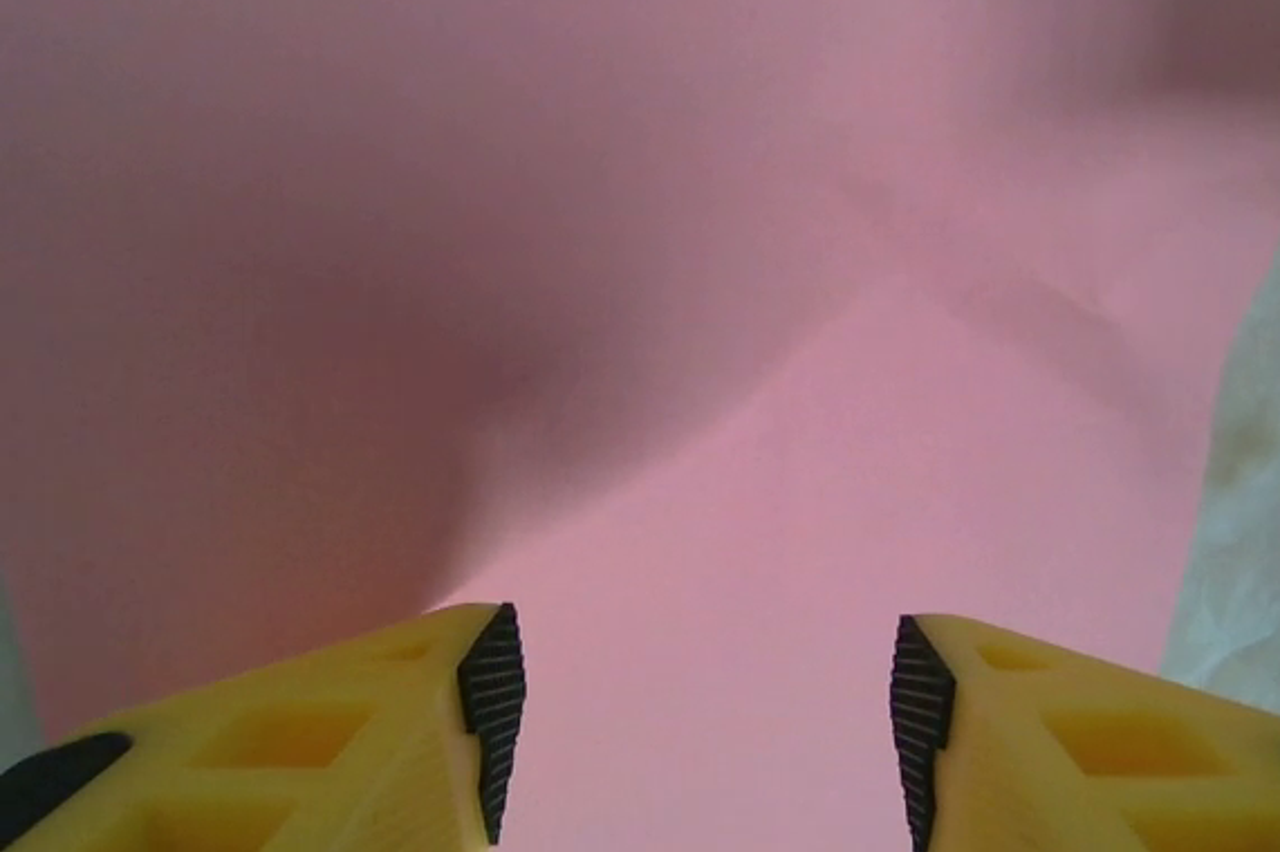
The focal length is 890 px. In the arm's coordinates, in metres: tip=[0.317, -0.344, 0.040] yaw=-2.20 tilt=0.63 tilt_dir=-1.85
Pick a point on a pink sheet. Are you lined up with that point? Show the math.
Pink sheet: at (700, 223)
Going straight down, the gripper lands at: (602, 558)
Gap right in the image ≈ 0.014 m
Gap up in the image ≈ 0.041 m
Image right, in the arm's axes = (cos(yaw), sin(yaw)) = (cos(-2.20), sin(-2.20)) = (-0.589, -0.808)
Image up, in the arm's axes = (-sin(yaw), cos(yaw)) = (0.808, -0.589)
Move = gap right * image right + gap up * image up = 0.014 * (-0.589, -0.808) + 0.041 * (0.808, -0.589) = (0.025, -0.035) m
Target = tip + move = (0.317, -0.344) + (0.025, -0.035) = (0.342, -0.379) m
Distance to move = sqrt(0.025^2 + (-0.035)^2) = 0.043 m
Lined up (within 0.02 m)? 0.043 >= 0.02, so no
